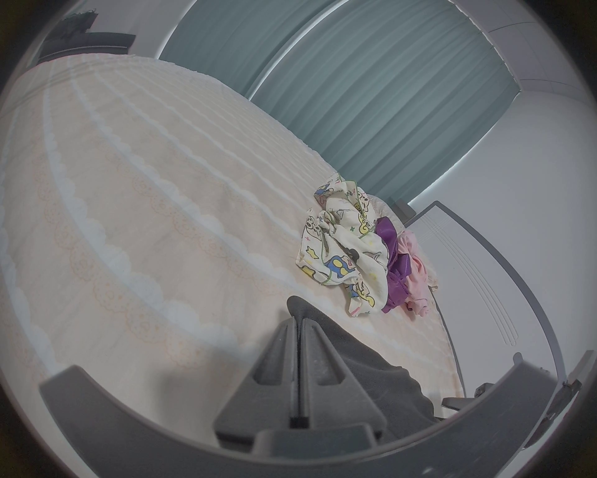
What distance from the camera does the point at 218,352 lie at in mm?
83

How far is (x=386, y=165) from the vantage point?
1.277 m

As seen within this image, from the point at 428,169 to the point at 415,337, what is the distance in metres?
1.592

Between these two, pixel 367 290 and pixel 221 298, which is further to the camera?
pixel 367 290

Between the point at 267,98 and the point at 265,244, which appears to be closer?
the point at 265,244

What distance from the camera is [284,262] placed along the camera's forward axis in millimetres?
174

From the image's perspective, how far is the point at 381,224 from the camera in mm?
310

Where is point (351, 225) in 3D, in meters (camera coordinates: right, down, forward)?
(0.087, -0.023, 0.255)

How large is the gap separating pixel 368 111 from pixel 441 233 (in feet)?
3.625

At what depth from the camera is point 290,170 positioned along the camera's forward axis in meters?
0.389

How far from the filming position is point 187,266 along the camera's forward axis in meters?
0.103

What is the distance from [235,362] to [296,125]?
1571mm

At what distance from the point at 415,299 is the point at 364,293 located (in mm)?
227

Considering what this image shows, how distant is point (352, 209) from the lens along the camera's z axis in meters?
0.291

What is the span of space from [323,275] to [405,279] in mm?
220

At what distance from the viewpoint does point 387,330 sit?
0.752 feet

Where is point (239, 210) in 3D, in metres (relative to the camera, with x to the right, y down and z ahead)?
(-0.066, -0.032, 0.175)

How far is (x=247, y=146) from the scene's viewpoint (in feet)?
1.029

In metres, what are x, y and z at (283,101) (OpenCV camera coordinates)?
(-0.121, -1.185, 1.124)

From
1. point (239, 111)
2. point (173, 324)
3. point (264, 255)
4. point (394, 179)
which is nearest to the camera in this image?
point (173, 324)

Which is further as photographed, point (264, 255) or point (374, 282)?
point (374, 282)

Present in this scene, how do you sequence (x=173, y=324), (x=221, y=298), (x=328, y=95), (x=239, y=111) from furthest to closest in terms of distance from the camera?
(x=328, y=95) → (x=239, y=111) → (x=221, y=298) → (x=173, y=324)

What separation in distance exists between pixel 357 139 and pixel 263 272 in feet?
4.890
